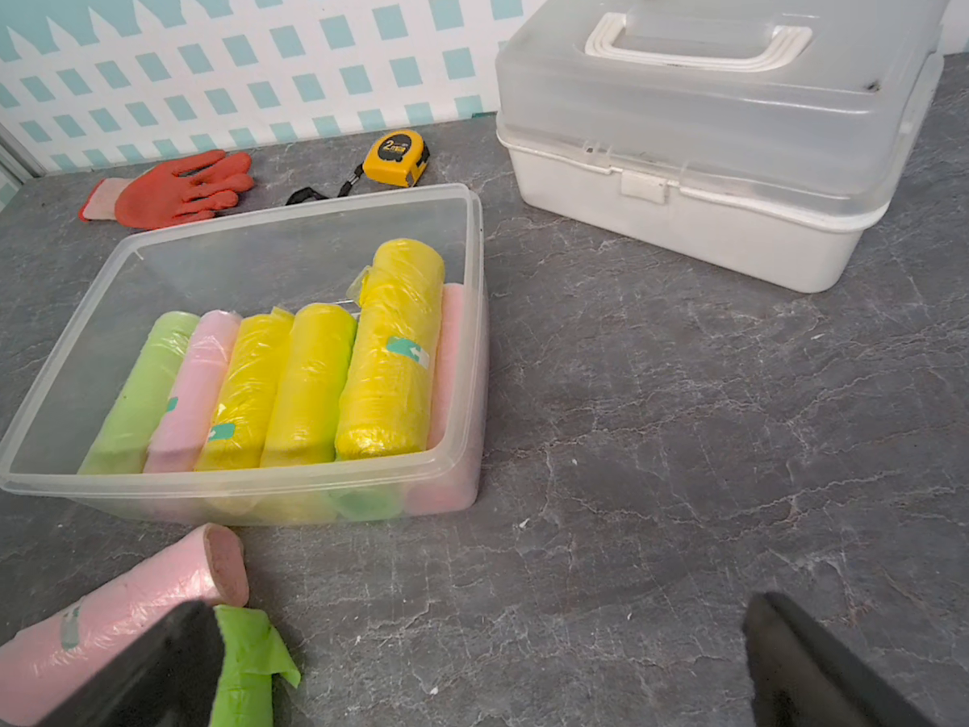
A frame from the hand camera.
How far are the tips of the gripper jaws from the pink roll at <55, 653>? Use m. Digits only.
0.335
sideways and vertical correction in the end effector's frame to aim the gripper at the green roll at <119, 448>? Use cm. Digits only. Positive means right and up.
[-24.9, -14.5]
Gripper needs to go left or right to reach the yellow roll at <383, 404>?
left
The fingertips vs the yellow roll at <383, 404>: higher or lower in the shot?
lower
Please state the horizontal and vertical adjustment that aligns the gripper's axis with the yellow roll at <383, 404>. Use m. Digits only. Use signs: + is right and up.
[-0.051, -0.071]
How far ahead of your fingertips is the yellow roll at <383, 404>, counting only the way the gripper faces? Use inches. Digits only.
7.0
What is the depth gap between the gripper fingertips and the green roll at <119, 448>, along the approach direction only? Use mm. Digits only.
237
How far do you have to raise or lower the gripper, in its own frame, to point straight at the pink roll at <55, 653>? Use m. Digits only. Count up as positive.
-0.196
